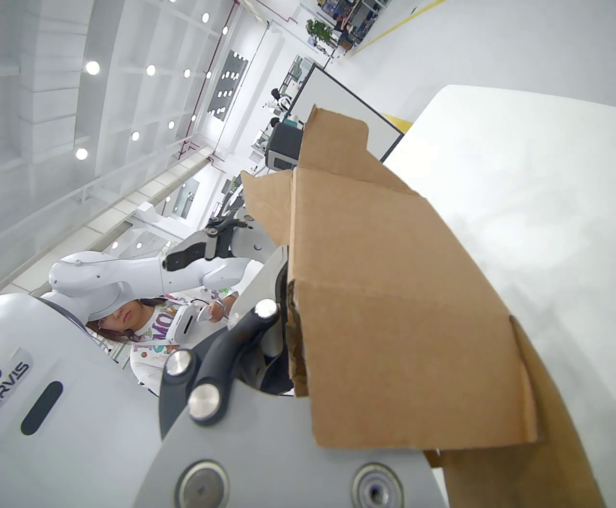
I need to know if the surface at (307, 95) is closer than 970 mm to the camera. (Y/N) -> N.
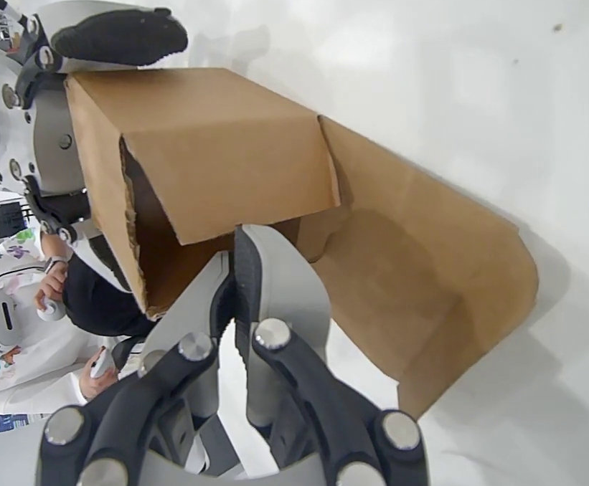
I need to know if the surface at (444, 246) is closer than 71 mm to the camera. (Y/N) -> N.
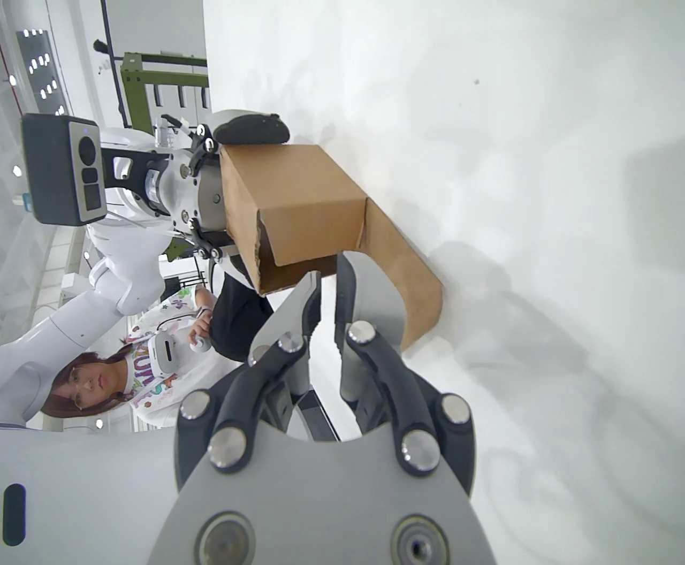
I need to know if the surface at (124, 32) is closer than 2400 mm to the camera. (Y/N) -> Y.
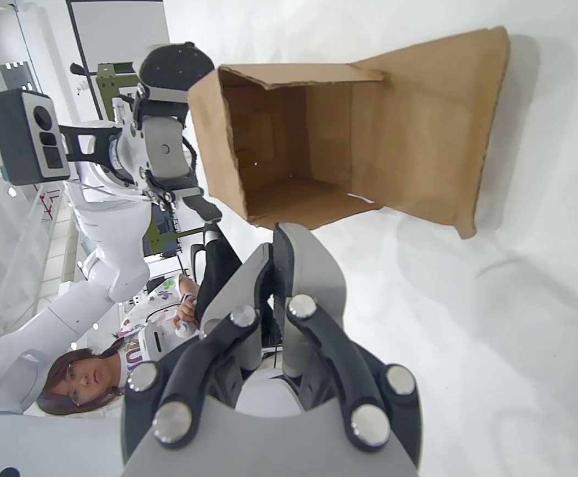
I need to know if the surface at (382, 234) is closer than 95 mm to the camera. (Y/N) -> N.
